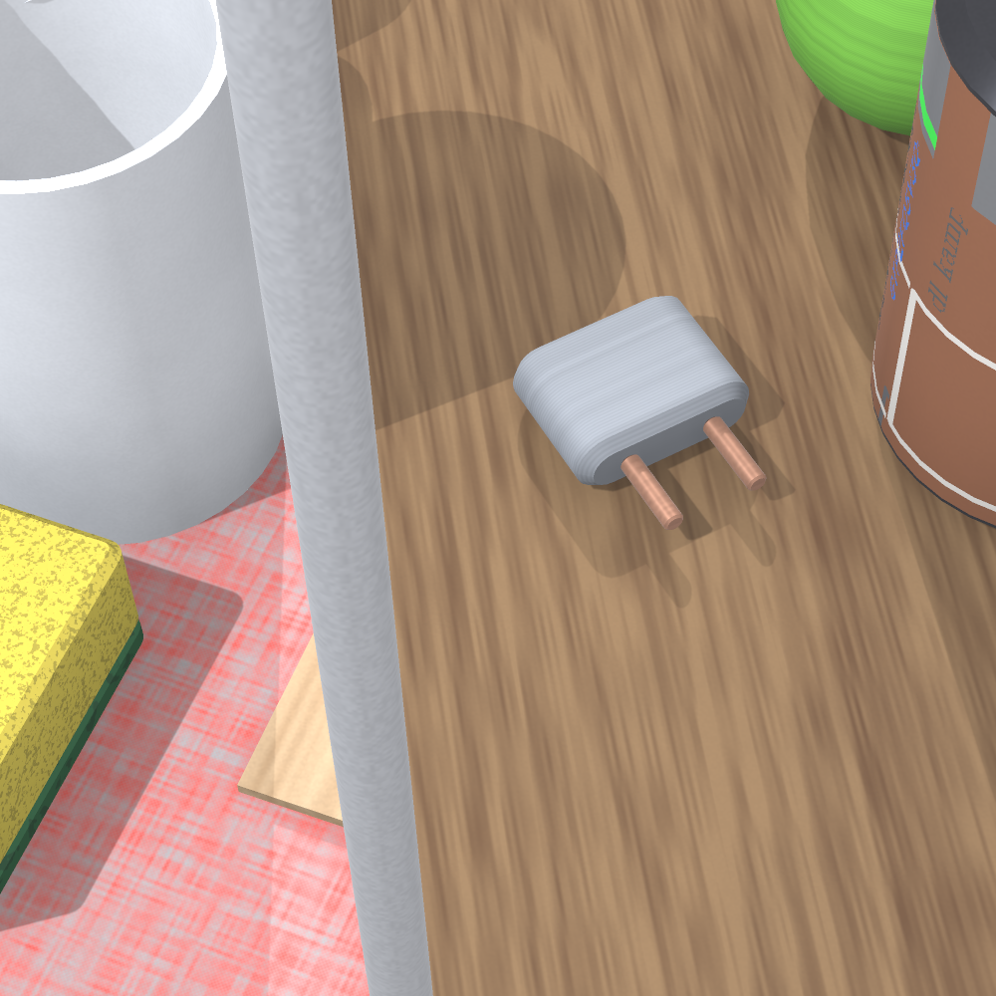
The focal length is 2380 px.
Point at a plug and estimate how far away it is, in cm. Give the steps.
Pixel: (636, 398)
Endpoints: (573, 471), (727, 361)
Apparent size = √((727 − 573)² + (471 − 361)²) = 189 px
True size ≈ 3.9 cm
Depth = focal length × true size / apparent size = 2380 × 3.9 / 189 = 49.1 cm
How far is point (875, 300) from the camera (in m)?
0.500
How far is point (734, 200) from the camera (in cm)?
51.7
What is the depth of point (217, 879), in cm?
43.4
